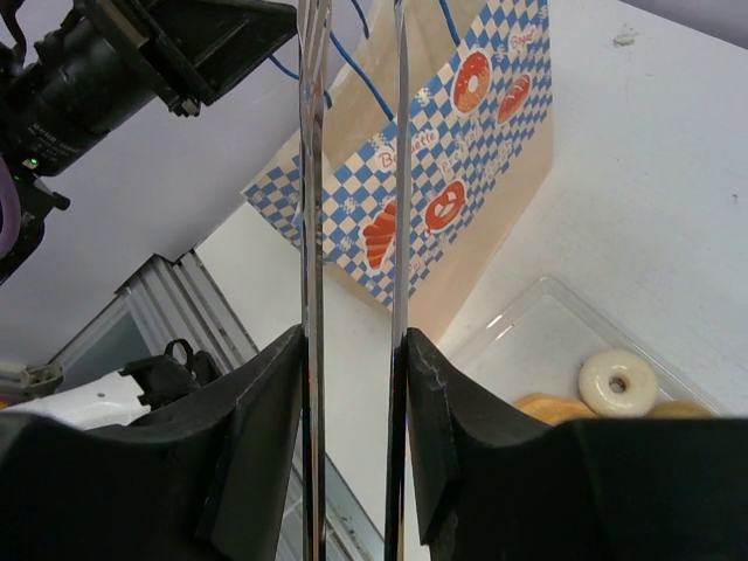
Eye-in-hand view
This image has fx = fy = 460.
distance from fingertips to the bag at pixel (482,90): 29.9 cm
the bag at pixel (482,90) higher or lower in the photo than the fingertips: higher
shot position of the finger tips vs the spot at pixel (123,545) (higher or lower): higher
